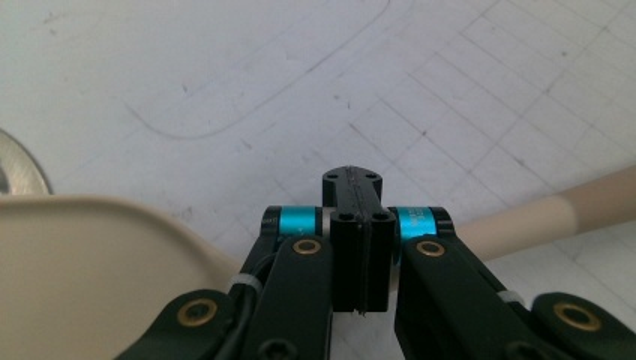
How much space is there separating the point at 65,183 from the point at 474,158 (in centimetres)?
15.8

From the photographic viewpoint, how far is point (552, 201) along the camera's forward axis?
0.125m

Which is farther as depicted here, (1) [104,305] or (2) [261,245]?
(1) [104,305]

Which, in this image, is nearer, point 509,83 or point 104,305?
point 104,305

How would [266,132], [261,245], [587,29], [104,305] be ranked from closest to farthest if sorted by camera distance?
[261,245]
[104,305]
[266,132]
[587,29]

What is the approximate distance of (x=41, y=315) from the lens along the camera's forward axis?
10.2 centimetres

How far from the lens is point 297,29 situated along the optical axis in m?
0.155

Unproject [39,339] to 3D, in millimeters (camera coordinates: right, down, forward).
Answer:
(-86, 49, 100)

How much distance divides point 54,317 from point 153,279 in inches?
1.21

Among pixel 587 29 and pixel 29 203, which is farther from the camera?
pixel 587 29

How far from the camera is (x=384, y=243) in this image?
7.5 centimetres

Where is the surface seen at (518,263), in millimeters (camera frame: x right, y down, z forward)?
(71, 30, 115)

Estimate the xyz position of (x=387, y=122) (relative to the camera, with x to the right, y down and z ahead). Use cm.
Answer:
(2.9, -2.4, 13.6)

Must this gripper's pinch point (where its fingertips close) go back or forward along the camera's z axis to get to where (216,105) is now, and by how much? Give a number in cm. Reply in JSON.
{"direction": "forward", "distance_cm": 2.3}

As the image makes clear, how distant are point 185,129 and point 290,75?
5.0 cm

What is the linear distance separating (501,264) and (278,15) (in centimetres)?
14.5

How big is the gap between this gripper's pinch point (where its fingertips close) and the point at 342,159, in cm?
2.2

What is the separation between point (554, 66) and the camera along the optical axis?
15.2 centimetres

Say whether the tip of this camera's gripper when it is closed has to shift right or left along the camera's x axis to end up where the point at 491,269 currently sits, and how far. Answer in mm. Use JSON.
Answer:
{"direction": "right", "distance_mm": 51}

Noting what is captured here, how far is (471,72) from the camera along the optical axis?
14.9 cm

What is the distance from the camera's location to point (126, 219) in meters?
0.116

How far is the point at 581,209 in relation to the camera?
0.124 m

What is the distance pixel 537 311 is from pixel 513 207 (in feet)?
0.264

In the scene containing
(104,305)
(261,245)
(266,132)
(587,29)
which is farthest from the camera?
(587,29)

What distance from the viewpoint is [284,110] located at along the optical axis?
13.7 centimetres

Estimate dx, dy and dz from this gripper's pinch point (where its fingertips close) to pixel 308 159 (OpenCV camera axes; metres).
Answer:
(-0.014, -0.015, 0.014)

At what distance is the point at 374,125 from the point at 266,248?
3.12 inches
